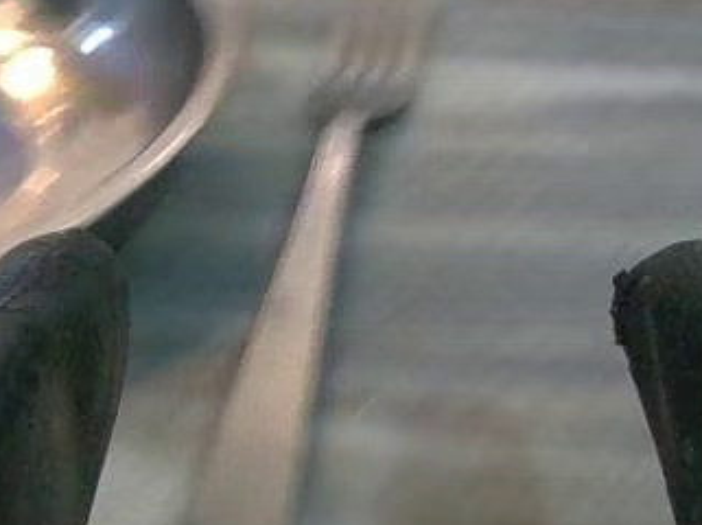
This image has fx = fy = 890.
How far is the spot at pixel (167, 99) from where the picture was taken?

17.7cm

Depth reading at the spot at pixel (554, 519)?

11.9cm

What is the depth value of the fork at (305, 274)?

15.2cm

Which object has the greater depth, the spot at pixel (62, 355) or the spot at pixel (445, 130)?

the spot at pixel (445, 130)

Would you say the spot at pixel (455, 200) lies more than 7cm from where the camera is? Reply YES or NO.

YES

Kindly provide the distance between the fork at (305, 274) and the spot at pixel (211, 99).

3.4cm

